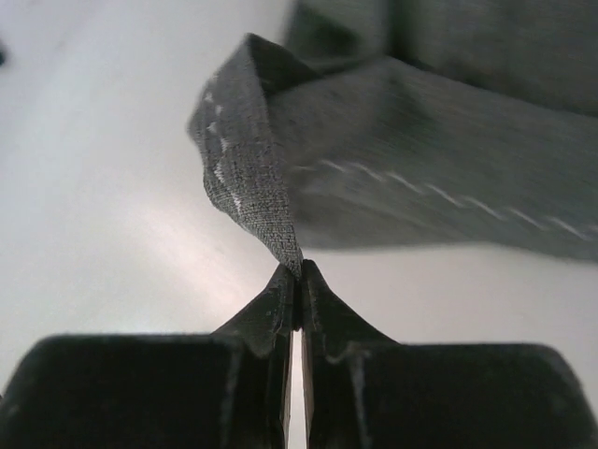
Comparing the spot at (30,79) with the spot at (328,137), the nearer to the camera is the spot at (328,137).
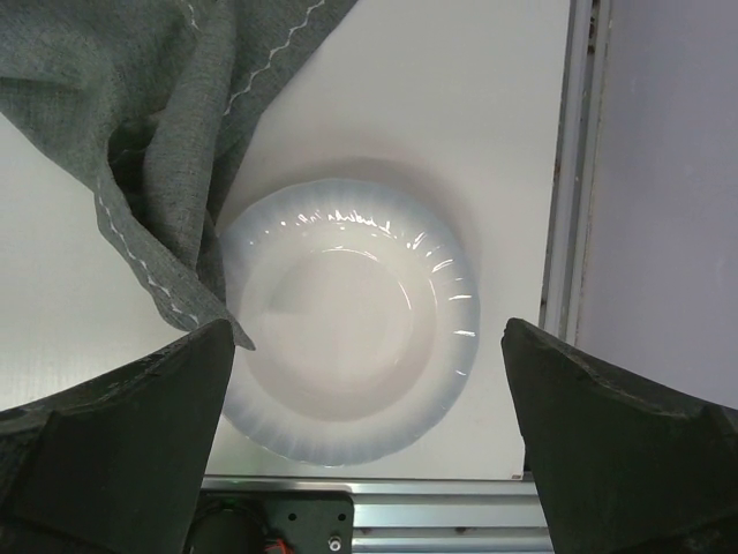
Comparing the spot at (499,94) with the spot at (241,247), the nearer to the camera is the spot at (241,247).
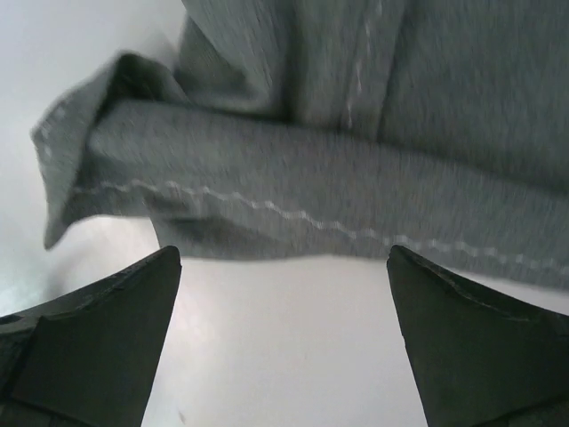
Comparing the spot at (431,238) with the spot at (181,386), the nearer to the camera is the spot at (431,238).
